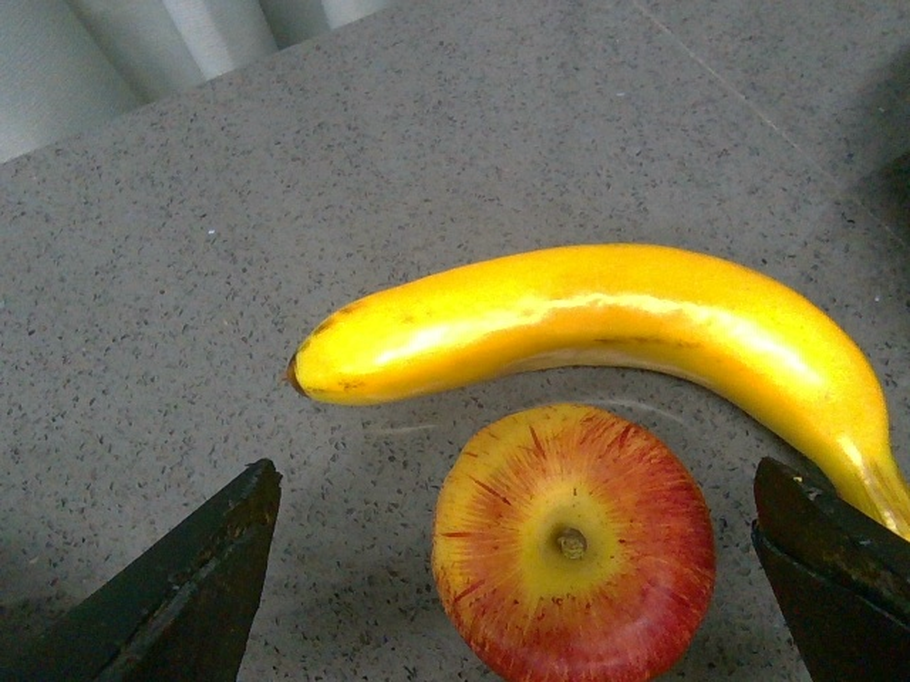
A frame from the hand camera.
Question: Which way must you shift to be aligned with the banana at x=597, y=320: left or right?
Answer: Right

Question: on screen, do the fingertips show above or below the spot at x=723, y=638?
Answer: Above

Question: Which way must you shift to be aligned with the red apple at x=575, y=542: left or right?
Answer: Right

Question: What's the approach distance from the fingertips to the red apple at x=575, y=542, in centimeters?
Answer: 0.8 cm

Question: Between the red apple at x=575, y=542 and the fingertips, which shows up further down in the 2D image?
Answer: The red apple at x=575, y=542

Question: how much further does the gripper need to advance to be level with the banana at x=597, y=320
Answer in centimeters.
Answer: 7.7 cm

